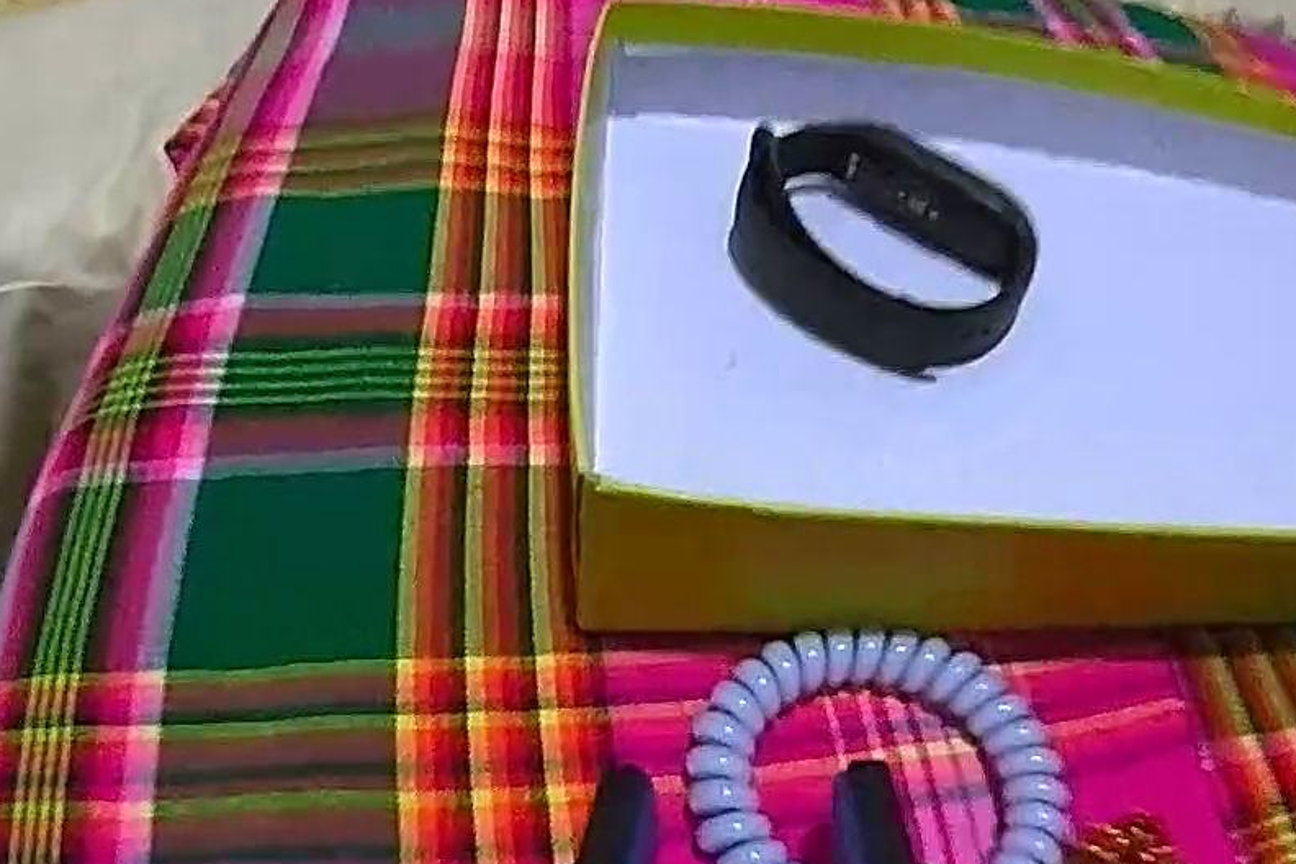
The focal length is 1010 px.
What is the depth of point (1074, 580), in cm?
14.4
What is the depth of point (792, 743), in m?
0.143
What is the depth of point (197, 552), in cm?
14.5
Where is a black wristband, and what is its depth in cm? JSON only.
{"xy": [912, 189], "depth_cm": 20.7}
